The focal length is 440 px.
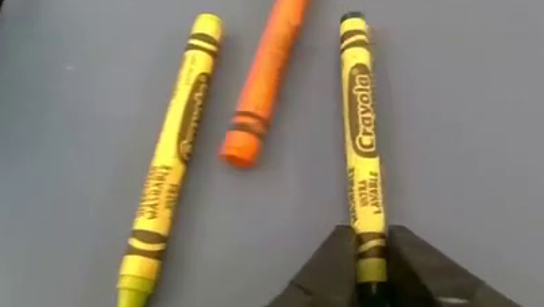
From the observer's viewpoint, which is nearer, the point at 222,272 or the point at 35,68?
the point at 222,272

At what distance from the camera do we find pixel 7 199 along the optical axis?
0.122 m

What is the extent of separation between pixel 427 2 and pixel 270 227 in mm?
84

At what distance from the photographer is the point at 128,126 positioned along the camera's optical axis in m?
0.127

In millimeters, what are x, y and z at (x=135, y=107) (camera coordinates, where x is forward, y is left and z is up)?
(129, 37, 13)

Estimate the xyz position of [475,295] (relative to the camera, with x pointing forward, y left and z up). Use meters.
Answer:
(0.066, -0.033, -0.023)

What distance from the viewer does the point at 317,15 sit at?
13.5 cm

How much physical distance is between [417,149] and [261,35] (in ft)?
0.189

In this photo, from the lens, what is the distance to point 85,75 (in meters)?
0.136

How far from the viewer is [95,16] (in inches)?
5.71

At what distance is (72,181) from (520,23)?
135 millimetres

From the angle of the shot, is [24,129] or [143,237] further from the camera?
[24,129]

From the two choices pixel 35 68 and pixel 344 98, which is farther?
pixel 35 68

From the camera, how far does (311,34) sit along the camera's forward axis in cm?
13.3

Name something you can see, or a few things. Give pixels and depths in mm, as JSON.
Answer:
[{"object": "orange crayon", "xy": [276, 52], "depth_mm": 120}, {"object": "yellow crayon", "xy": [363, 141], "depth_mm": 107}]

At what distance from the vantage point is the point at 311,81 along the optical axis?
0.126 m

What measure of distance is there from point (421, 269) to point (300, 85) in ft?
0.216

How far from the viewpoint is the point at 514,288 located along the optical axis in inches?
3.73
